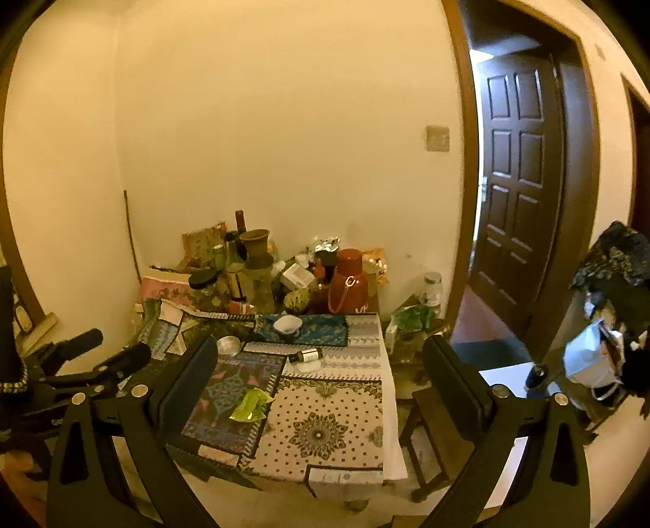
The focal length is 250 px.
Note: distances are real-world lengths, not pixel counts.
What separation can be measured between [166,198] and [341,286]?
2.748ft

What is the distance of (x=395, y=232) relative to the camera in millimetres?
857

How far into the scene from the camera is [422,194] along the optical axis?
30.75 inches

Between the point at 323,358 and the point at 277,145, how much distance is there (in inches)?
26.80

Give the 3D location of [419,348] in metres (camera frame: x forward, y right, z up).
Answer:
(0.788, 0.355, -0.278)

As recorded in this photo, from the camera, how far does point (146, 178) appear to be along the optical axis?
86.2 centimetres

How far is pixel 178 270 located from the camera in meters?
0.815

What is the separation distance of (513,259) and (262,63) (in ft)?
5.795

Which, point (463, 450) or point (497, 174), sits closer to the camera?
point (463, 450)

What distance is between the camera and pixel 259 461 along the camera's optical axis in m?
0.328

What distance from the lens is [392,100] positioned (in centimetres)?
65.1

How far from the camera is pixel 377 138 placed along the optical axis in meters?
0.719

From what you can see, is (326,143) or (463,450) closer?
(463,450)

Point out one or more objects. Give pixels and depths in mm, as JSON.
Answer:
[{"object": "doorway", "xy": [524, 182], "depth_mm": 1069}, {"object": "wooden stool", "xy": [430, 423], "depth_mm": 580}]

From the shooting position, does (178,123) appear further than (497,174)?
No

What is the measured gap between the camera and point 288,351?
573mm

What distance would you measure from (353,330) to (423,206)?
0.501 metres

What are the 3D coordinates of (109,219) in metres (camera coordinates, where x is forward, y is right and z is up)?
(0.843, -0.969, 0.229)
